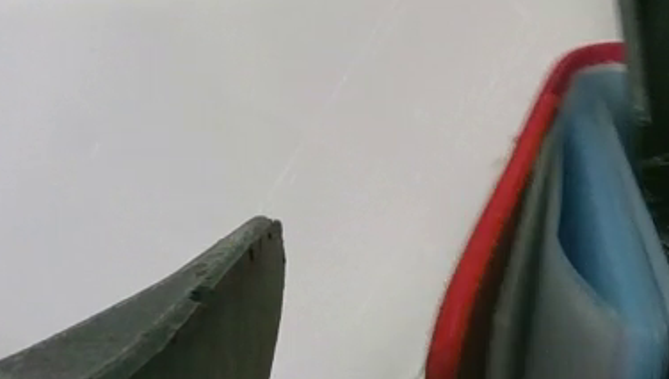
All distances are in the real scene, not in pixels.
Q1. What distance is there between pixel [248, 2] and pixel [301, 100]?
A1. 0.104 meters

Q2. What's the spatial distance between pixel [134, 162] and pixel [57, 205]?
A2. 0.075 meters

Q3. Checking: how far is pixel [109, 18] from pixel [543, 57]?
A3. 0.423 meters

